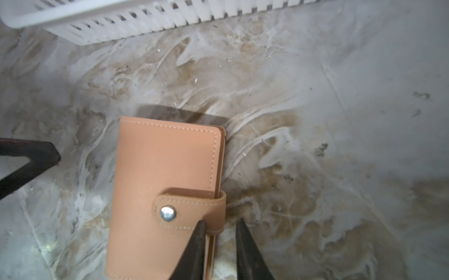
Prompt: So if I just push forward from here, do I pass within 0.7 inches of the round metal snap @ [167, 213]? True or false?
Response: False

